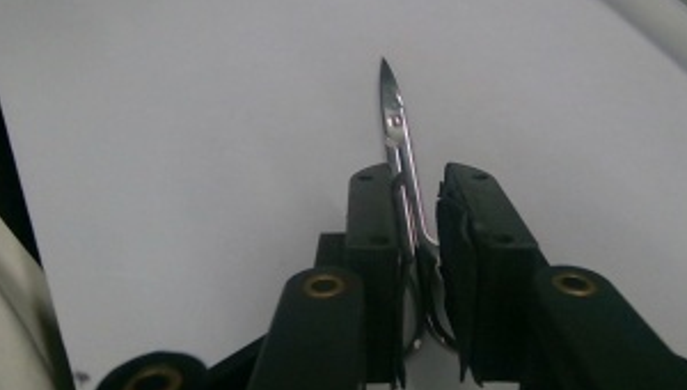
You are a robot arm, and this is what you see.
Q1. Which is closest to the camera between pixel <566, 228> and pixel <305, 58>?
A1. pixel <566, 228>

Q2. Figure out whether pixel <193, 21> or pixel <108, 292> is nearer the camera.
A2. pixel <108, 292>

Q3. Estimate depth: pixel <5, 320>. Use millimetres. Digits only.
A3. 181

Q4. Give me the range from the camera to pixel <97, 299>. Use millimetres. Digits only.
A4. 119

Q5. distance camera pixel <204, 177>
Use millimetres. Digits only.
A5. 132

